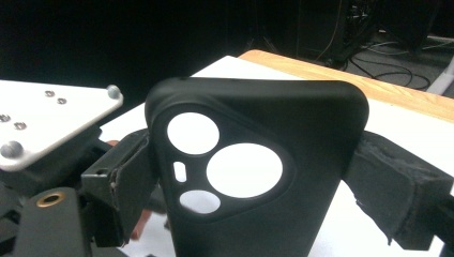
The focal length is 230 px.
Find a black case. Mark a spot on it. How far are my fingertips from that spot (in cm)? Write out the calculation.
Where the fingertips would meet: at (245, 141), depth: about 11.2 cm
Black case: at (301, 118), depth: about 7.7 cm
Ahead = object depth - fingertip depth = 7.7 - 11.2 = -3.5 cm
Right of the fingertips: about 1.6 cm
Down from the fingertips: about -1.0 cm
Total distance = sqrt(ahead^2 + right^2 + down^2) = sqrt((-3.5)^2 + 1.6^2 + (-1.0)^2) = 4.0 cm
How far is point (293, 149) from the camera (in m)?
0.08
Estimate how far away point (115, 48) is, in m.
0.92
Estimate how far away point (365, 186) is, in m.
0.08
